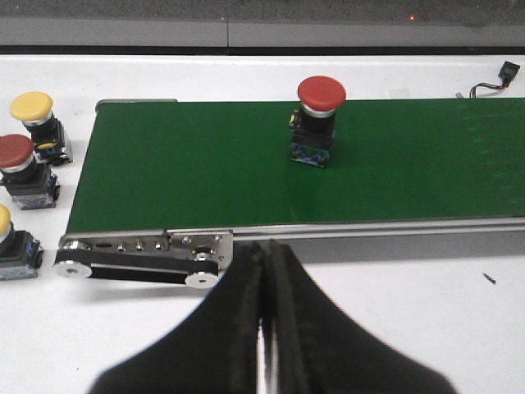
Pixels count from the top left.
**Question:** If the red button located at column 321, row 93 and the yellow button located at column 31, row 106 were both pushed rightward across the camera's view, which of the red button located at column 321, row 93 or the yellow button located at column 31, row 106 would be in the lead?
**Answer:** The red button

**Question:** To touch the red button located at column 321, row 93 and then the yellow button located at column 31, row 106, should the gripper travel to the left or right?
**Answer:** Left

